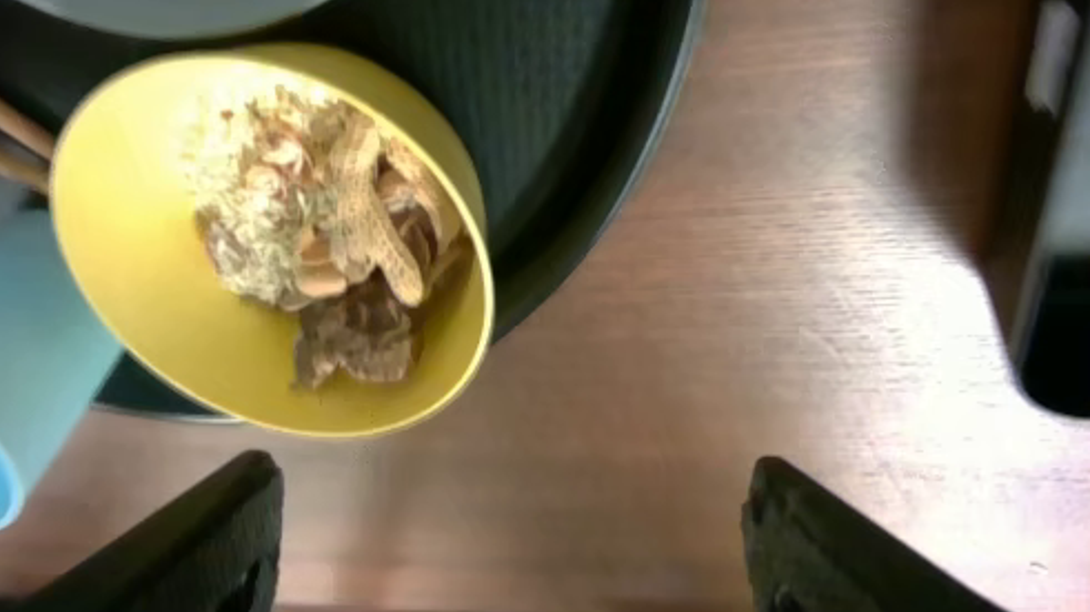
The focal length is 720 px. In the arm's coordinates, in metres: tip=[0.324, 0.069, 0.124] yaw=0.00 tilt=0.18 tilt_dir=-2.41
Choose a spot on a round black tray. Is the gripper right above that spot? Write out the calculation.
Round black tray: at (527, 7)
Where the gripper would land: (574, 118)
Error right in the picture ≈ -0.014 m
Error up in the picture ≈ 0.031 m
Picture right, in the arm's axes = (cos(yaw), sin(yaw)) = (cos(0.00), sin(0.00)) = (1.000, 0.000)
Picture up, in the arm's axes = (-sin(yaw), cos(yaw)) = (0.000, 1.000)
Move = error right × picture right + error up × picture up = -0.014 × (1.000, 0.000) + 0.031 × (0.000, 1.000) = (-0.014, 0.031) m
Goal = tip + move = (0.324, 0.069) + (-0.014, 0.031) = (0.310, 0.100) m
Length of the move = √((-0.014)² + 0.031²) = 0.034 m
Lined up (within 0.02 m)? 0.034 ≥ 0.02, so no
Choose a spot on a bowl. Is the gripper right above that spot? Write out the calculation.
Bowl: at (212, 340)
Where the gripper would land: (574, 118)
Error right in the picture ≈ -0.108 m
Error up in the picture ≈ -0.068 m
Picture right, in the arm's axes = (cos(yaw), sin(yaw)) = (cos(0.00), sin(0.00)) = (1.000, 0.000)
Picture up, in the arm's axes = (-sin(yaw), cos(yaw)) = (0.000, 1.000)
Move = error right × picture right + error up × picture up = -0.108 × (1.000, 0.000) + (-0.068) × (0.000, 1.000) = (-0.108, -0.068) m
Goal = tip + move = (0.324, 0.069) + (-0.108, -0.068) = (0.216, 0.001) m
Length of the move = √((-0.108)² + (-0.068)²) = 0.128 m
Lined up (within 0.02 m)? 0.128 ≥ 0.02, so no
